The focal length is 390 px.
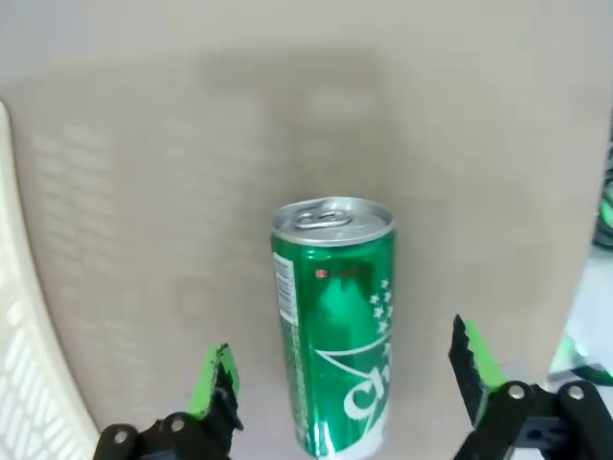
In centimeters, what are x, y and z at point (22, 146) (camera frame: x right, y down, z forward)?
(-15.3, -4.5, 17.0)

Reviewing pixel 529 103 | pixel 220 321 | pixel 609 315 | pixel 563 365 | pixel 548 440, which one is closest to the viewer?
pixel 548 440

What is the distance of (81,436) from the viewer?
0.209 metres

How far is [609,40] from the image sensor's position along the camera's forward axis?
155 millimetres

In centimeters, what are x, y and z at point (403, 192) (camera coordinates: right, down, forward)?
(4.7, -1.8, 18.6)

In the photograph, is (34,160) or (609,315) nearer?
(34,160)

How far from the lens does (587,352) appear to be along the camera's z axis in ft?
1.123

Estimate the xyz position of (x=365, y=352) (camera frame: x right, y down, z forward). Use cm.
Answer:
(2.4, 5.1, 15.7)

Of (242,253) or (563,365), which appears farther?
(563,365)

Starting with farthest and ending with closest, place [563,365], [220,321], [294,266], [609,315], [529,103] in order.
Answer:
[563,365] > [609,315] > [220,321] > [529,103] > [294,266]

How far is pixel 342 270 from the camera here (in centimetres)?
14.3

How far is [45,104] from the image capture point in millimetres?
163

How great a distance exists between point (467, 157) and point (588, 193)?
86mm

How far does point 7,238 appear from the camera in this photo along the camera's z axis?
0.164 meters

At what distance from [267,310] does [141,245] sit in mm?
75

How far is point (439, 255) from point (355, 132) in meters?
0.079

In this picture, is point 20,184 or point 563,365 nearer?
point 20,184

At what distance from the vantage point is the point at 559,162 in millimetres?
182

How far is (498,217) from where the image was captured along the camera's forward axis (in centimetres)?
19.2

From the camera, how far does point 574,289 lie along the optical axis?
0.210 meters

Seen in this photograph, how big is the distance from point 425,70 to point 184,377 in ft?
0.711

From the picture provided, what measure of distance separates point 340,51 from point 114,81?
10.6cm

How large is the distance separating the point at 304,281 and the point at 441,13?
0.443 ft
